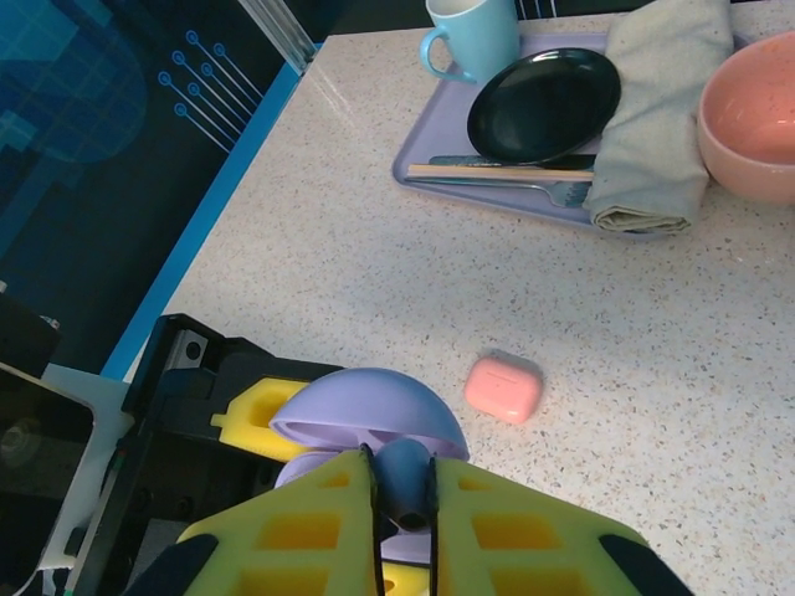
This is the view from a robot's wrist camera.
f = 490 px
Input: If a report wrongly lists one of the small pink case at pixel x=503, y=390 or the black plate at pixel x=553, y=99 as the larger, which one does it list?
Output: the small pink case
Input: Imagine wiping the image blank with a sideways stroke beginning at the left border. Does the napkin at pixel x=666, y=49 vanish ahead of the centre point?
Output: no
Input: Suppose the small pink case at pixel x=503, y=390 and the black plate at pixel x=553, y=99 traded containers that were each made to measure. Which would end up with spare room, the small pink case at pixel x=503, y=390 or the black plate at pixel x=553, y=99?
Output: the small pink case
